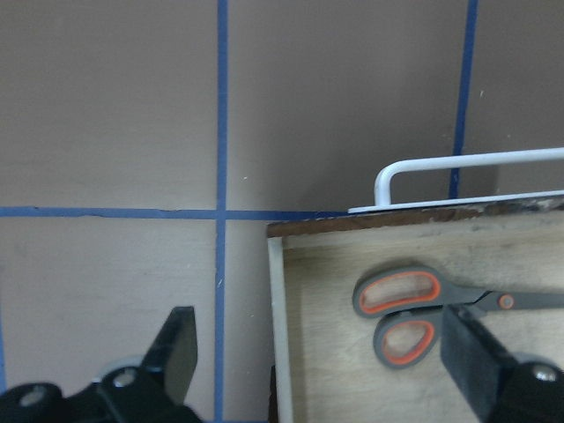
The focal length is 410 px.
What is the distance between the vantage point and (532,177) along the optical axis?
1.396 feet

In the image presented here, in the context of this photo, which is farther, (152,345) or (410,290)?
(410,290)

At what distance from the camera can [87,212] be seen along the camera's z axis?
1.386 feet

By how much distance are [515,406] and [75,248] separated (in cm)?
43.2

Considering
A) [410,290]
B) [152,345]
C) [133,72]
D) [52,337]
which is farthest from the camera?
[52,337]

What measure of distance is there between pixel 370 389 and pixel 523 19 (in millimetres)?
382

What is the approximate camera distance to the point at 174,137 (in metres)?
0.414

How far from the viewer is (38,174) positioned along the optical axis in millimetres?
417

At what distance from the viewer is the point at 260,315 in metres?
0.439

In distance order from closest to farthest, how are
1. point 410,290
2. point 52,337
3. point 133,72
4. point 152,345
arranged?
point 152,345 → point 410,290 → point 133,72 → point 52,337

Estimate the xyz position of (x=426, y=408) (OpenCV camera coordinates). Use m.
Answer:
(0.113, 0.156, 0.324)

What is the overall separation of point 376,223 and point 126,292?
11.65 inches

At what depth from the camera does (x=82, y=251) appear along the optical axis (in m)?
0.427

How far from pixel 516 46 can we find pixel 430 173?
0.151 meters

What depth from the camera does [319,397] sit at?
1.059 feet

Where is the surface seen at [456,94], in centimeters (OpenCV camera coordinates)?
(17.5, -12.0, 41.3)

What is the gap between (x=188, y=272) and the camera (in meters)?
0.432

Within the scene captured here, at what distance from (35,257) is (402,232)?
14.57 inches

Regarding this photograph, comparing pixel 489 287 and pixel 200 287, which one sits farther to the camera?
pixel 200 287

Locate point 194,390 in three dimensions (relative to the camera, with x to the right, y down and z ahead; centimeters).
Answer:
(-9.9, 19.5, 44.8)

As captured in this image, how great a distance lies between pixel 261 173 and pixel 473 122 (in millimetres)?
223

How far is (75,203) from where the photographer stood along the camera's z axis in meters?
0.421

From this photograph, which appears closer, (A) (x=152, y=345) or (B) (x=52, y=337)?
(A) (x=152, y=345)
